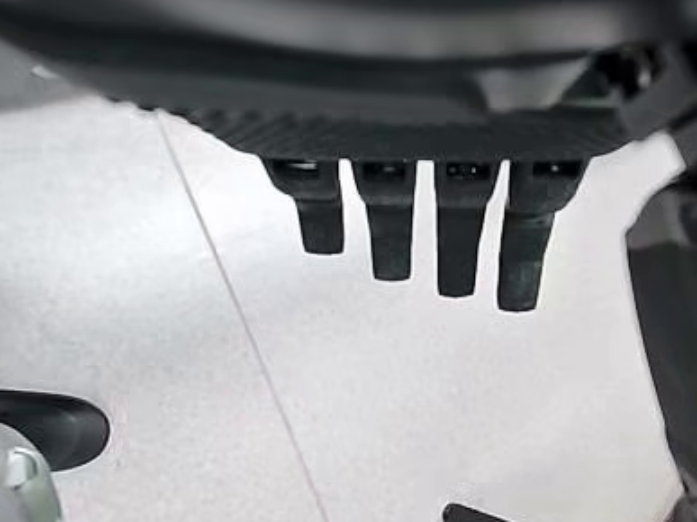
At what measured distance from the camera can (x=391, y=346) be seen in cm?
71.2

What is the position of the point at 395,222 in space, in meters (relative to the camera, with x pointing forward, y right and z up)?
(0.153, 0.013, 0.010)

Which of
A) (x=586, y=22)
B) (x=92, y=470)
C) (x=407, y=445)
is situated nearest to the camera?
(x=586, y=22)

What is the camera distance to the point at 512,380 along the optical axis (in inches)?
33.77

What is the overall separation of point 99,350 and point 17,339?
62 mm

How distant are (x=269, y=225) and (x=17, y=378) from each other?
0.907ft

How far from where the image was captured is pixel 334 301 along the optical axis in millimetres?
668

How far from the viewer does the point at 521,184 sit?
0.127 meters

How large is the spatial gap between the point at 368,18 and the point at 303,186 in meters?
0.085

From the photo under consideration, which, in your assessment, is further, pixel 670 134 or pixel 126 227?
pixel 126 227

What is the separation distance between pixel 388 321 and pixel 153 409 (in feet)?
0.991

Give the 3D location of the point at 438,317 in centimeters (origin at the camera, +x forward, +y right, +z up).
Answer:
(77.1, 12.9, -8.1)

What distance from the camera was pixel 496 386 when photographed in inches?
32.61

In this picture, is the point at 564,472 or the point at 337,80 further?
the point at 564,472

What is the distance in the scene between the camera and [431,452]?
728mm

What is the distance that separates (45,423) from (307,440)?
258mm

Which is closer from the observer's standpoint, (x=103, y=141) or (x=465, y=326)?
(x=103, y=141)

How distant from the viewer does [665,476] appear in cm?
116.5

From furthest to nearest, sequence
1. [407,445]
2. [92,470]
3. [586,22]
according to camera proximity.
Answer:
[407,445]
[92,470]
[586,22]

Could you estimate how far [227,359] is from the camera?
0.585 m

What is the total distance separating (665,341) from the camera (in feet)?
0.214

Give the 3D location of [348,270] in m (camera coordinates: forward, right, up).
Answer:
(0.688, 0.001, -0.013)

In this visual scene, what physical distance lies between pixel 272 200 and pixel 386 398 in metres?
0.282
